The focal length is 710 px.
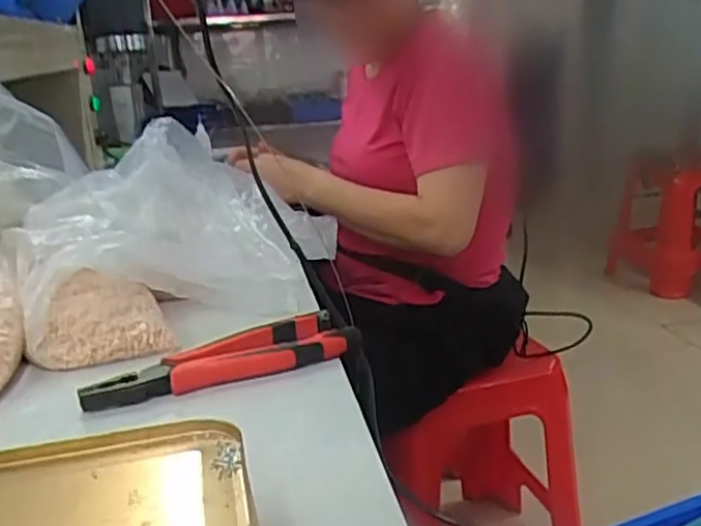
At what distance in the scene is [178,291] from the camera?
25.18 inches

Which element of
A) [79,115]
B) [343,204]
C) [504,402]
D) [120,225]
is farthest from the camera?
[79,115]

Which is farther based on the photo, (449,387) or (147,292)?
(449,387)

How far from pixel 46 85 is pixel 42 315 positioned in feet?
2.428

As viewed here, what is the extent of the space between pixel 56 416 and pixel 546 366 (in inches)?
33.18

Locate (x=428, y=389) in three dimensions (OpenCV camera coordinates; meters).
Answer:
(0.123, 0.201, 1.133)

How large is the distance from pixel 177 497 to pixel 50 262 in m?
0.324

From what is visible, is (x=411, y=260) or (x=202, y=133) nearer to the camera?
(x=411, y=260)

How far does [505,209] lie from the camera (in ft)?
3.387

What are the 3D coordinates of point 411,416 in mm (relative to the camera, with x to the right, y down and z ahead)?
(99, 248, 1153)

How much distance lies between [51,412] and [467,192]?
62.4 centimetres

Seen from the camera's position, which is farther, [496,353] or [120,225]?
[496,353]

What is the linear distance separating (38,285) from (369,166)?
1.923 ft

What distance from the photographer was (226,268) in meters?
0.613

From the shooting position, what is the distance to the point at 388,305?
103.1 cm

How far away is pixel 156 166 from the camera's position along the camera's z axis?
65.9 cm

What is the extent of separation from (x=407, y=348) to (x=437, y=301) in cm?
9.5

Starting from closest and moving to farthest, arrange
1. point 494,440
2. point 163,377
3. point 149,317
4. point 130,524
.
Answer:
point 130,524 → point 163,377 → point 149,317 → point 494,440

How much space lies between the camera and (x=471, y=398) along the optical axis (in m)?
1.093

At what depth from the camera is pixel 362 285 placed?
1.057 m

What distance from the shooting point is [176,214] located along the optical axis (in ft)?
2.172

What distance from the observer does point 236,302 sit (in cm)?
63.5

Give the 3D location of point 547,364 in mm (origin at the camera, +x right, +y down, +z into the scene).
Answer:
(317, 164, 1151)
